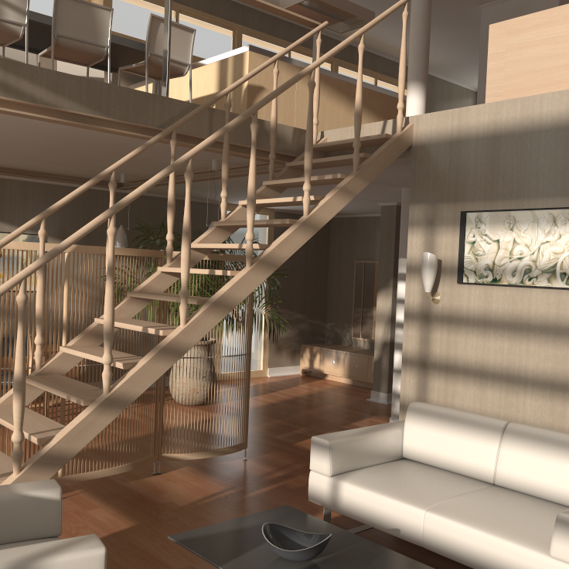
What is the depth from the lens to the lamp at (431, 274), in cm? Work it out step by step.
Opposite edges: (430, 252), (432, 303)
Actual span across the view: about 34.9 cm
Span in the image = sqrt((432 - 430)^2 + (303 - 252)^2) = 51 px
Focal length: about 690 px
Distance from the camera = focal length * actual span / span in the image = 690 * 34.9 / 51 = 472.2 cm
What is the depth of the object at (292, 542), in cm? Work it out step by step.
Opposite edges: (261, 529), (328, 542)
Actual span across the view: about 29.6 cm
Span in the image = sqrt((328 - 261)^2 + (542 - 529)^2) = 68 px
Distance from the camera = focal length * actual span / span in the image = 690 * 29.6 / 68 = 300.4 cm
